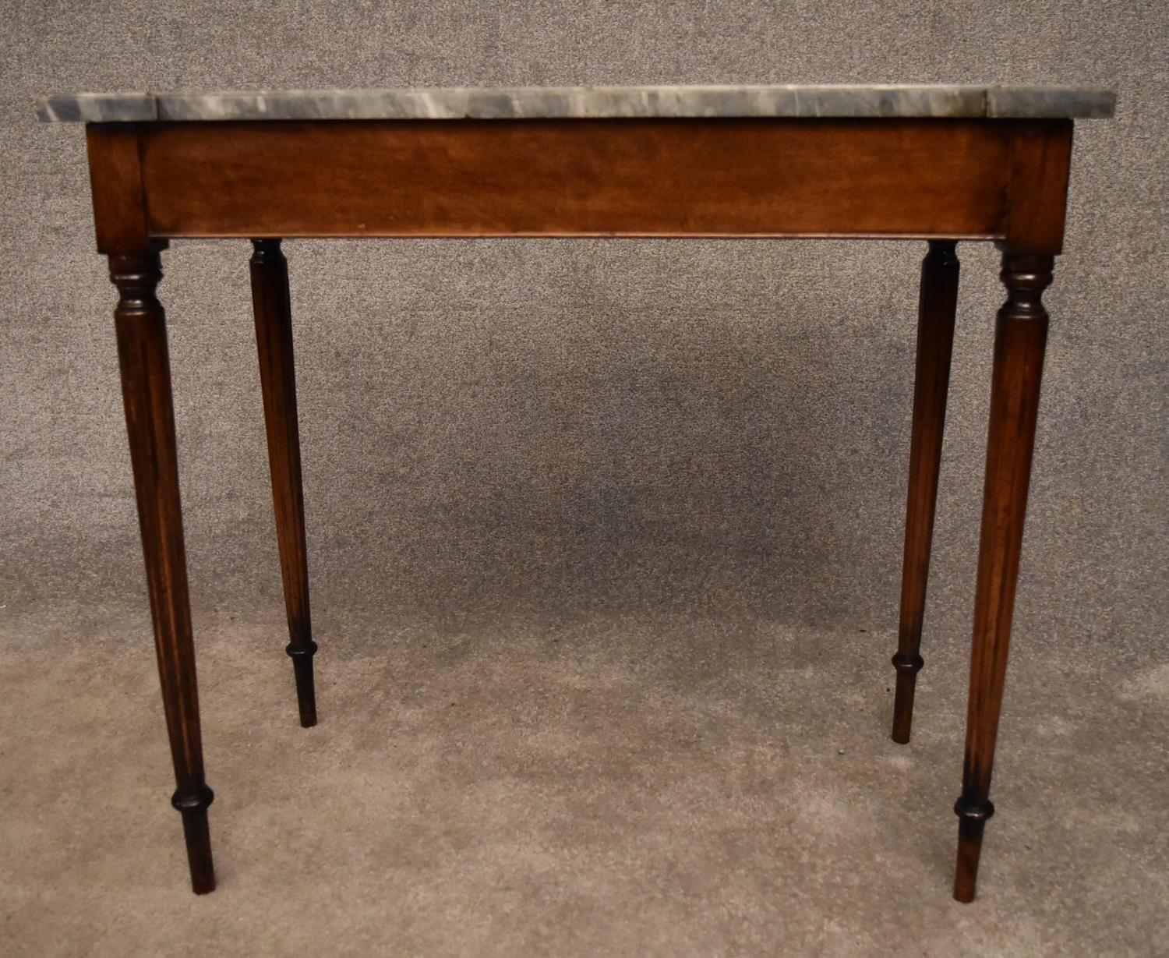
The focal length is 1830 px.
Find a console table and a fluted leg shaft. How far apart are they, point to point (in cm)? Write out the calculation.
Console table: at (586, 192), depth ≈ 156.2 cm
Fluted leg shaft: at (1001, 539), depth ≈ 163.6 cm
Offset in the image plane ≈ 47.7 cm
Depth offset = 163.6 - 156.2 = 7.4 cm
Total distance = sqrt(offset in the image plane^2 + depth offset^2) = sqrt(47.7^2 + 7.4^2) = 48.3 cm
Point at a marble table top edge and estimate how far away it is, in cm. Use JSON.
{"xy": [577, 100], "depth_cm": 151.7}
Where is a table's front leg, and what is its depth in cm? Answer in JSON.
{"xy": [161, 537], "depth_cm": 165.9}
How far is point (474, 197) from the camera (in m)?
1.572
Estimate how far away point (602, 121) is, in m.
1.546
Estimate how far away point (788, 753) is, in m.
2.030
